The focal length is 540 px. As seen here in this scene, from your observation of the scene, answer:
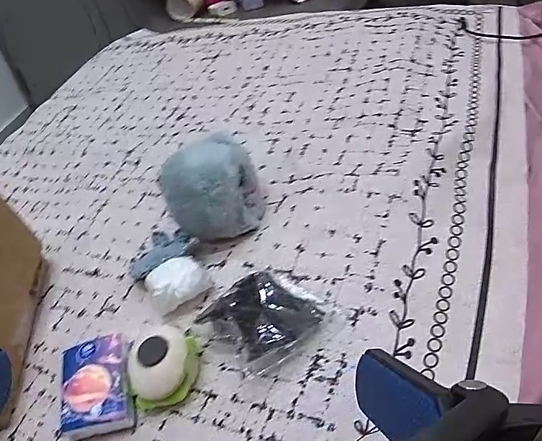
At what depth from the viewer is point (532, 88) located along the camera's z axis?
0.531m

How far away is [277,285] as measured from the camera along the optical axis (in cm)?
37.8

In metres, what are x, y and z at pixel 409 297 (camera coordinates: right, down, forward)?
(0.099, 0.054, 0.371)

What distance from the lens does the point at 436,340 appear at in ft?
1.132

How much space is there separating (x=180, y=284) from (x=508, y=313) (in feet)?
0.779

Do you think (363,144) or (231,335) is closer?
(231,335)

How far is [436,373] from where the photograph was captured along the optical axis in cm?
32.7

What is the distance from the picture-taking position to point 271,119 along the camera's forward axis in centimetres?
59.1

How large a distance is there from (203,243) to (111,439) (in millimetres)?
181

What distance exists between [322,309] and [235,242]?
0.345ft

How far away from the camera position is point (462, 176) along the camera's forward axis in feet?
1.469

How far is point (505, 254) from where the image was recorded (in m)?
0.382

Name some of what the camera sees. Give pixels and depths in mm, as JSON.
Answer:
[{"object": "tissue pack", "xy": [95, 385], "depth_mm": 347}, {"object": "small blue-grey cloth", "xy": [167, 251], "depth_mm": 431}, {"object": "fluffy blue plush", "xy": [214, 197], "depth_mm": 413}, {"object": "black packet", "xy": [264, 316], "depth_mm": 352}]

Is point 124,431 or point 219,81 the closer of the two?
point 124,431

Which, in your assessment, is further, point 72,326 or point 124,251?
point 124,251

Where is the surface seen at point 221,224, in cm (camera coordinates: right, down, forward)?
(-3.9, 0.3, 42.3)

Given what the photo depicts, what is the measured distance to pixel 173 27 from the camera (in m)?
1.010

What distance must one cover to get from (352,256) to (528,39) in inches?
16.05
